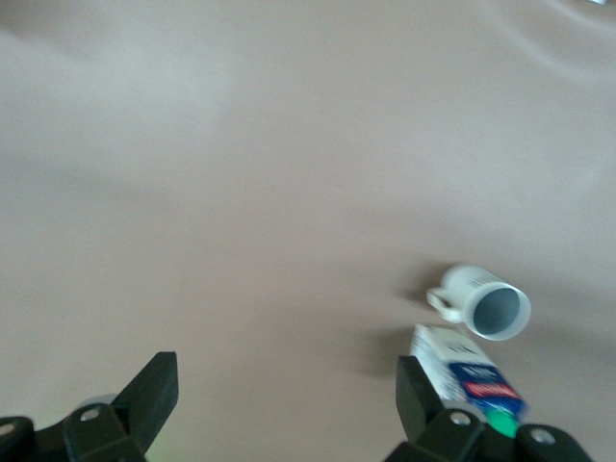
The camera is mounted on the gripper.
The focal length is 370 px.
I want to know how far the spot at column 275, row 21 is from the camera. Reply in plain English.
About 500 millimeters from the camera.
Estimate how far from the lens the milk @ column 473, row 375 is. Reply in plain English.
Estimated at 486 millimeters.
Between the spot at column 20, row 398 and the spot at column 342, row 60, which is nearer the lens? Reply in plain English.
The spot at column 342, row 60.
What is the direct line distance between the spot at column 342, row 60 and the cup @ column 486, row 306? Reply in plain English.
Close to 430 millimeters.
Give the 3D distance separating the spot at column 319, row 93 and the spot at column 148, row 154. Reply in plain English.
It comes to 259 millimeters.
